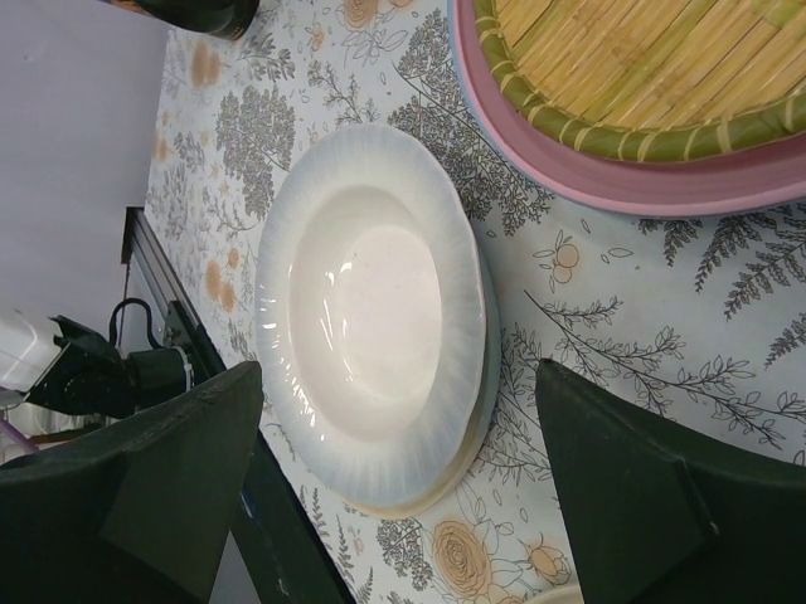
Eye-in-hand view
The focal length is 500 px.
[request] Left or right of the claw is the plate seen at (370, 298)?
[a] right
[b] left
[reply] b
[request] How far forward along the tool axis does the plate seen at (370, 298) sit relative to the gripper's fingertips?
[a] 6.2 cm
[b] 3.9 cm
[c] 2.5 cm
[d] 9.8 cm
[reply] d
